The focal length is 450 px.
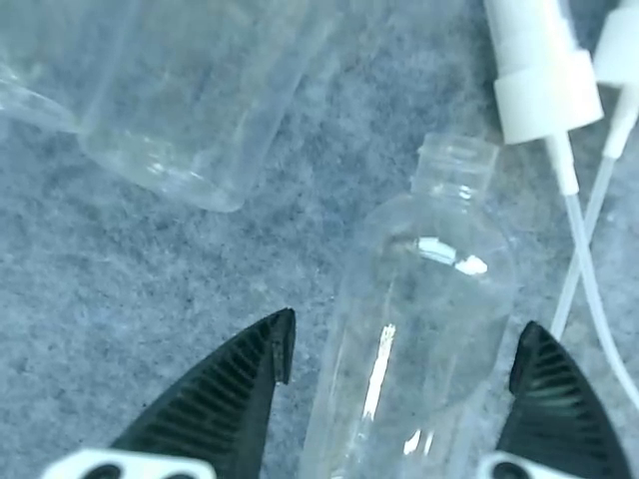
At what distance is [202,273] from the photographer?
0.14 m

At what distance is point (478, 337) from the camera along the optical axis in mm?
133

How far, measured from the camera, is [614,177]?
122mm

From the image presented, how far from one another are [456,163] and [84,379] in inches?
5.27

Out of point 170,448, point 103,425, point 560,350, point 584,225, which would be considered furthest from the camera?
point 103,425

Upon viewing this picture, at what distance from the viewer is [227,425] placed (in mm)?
86

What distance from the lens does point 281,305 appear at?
0.449 feet

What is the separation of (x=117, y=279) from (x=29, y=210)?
0.112 feet

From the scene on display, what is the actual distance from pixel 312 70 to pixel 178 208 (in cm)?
5.6

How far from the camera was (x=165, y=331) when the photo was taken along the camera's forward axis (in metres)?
0.14

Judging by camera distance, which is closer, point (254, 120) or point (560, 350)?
point (560, 350)

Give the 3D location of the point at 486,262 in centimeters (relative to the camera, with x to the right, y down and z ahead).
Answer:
(4.4, 0.7, 12.9)

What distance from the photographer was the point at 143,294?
0.14 m

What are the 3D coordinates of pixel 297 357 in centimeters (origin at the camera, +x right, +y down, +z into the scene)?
(-1.1, 3.6, 13.9)

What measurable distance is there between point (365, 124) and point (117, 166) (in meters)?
0.07

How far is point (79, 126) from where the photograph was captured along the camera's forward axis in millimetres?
134

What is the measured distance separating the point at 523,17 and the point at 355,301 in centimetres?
8.5

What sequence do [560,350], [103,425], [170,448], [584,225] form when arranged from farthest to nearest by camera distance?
[103,425] → [584,225] → [560,350] → [170,448]

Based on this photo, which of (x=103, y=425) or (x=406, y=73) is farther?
(x=103, y=425)

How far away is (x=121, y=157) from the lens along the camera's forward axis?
5.27 inches

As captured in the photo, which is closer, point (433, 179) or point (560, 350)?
point (560, 350)

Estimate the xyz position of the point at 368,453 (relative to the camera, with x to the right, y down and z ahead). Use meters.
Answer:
(0.012, 0.067, 0.141)

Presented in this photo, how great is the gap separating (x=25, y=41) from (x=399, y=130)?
4.42 inches
